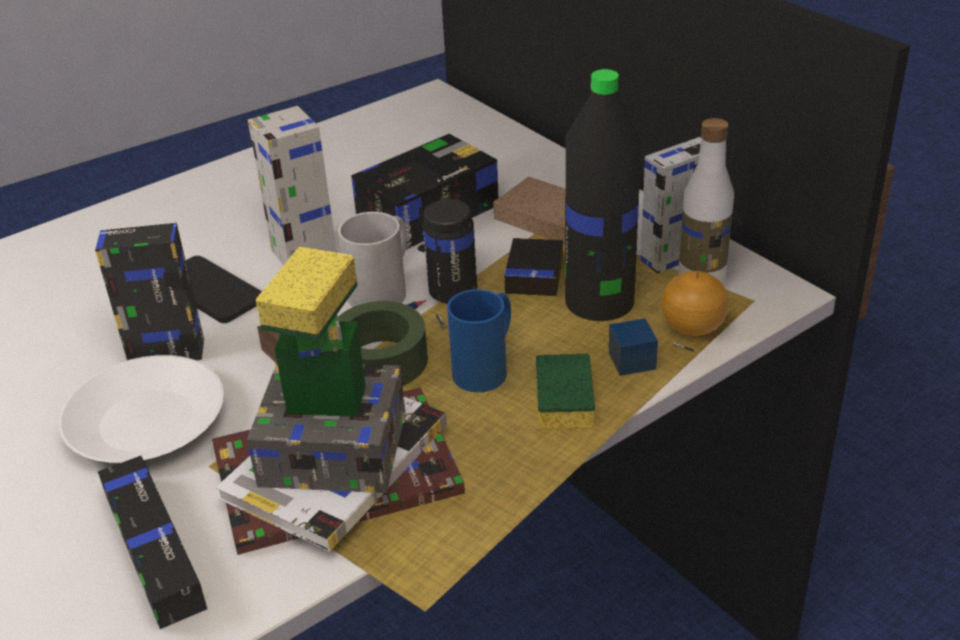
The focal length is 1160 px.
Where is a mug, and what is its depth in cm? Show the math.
Position in the image: (478, 339)
Edges: (479, 289), (479, 392)
Apparent span = 392 - 289 = 103 px
Physical span ≈ 11.9 cm
Depth = focal length · physical span / apparent span = 1160 · 11.9 / 103 = 134.0 cm
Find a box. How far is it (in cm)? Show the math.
Position in the image: (150, 291)
Edges: (111, 304), (191, 285)
Apparent span = √((191 - 111)² + (304 - 285)²) = 82 px
Physical span ≈ 9.6 cm
Depth = focal length · physical span / apparent span = 1160 · 9.6 / 82 = 135.8 cm
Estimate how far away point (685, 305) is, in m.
1.373
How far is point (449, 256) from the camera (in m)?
1.440
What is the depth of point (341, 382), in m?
1.146
